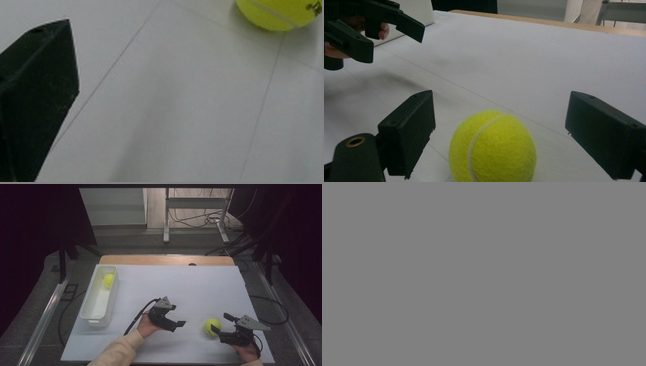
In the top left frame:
- I'd like to know which is nearer the camera: pixel [321, 112] or pixel [178, 171].
- It's pixel [178, 171].
- When you look at this photo, can you tell me which of the two, pixel [256, 99] or pixel [47, 118], is positioned farther away from the camera that took it?
- I'd go with pixel [256, 99].
- What is the distance between the camera and pixel [281, 60]? Report lengths in cm.
- It's 22 cm away.
- Let me know whether pixel [106, 71] is farther from the camera than 10 cm.
- Yes
- How far from the camera would you say pixel [240, 43] is? Report lengths in cm.
- Approximately 22 cm.
